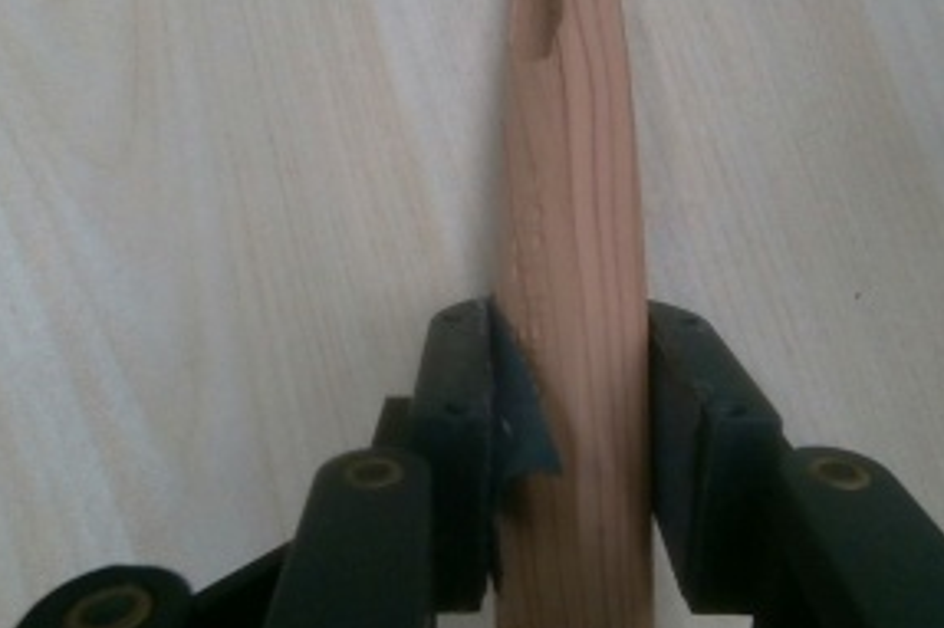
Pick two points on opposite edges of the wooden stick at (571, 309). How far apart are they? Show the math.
True size: about 1.7 cm
Edges: (502, 310), (644, 308)
Apparent size = sqrt((644 - 502)^2 + (310 - 308)^2) = 142 px
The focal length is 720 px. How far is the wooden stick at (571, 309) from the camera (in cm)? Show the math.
Depth = focal length * true size / apparent size = 720 * 1.7 / 142 = 8.6 cm
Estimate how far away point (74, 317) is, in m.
0.112
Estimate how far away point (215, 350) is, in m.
0.113
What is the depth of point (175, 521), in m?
0.110
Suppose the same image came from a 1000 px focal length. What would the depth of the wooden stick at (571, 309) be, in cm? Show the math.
Depth = focal length * true size / apparent size = 1000 * 1.7 / 142 = 12.0 cm
